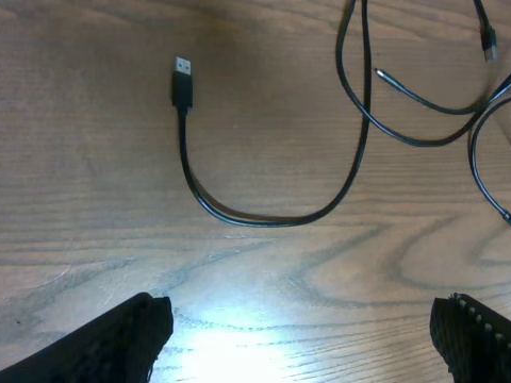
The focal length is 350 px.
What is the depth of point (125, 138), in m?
0.262
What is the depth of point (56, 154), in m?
0.247
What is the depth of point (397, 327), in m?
0.328
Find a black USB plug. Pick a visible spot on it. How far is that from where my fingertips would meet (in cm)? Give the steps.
Where the fingertips would meet: at (300, 314), depth ≈ 9.5 cm
Black USB plug: at (181, 80), depth ≈ 27.4 cm
Ahead = object depth - fingertip depth = 27.4 - 9.5 = 17.9 cm
Right of the fingertips ≈ -9.7 cm
Down from the fingertips ≈ -12.3 cm
Straight-line distance = √(ahead² + right² + down²) = √(17.9² + (-9.7)² + (-12.3)²) = 23.8 cm
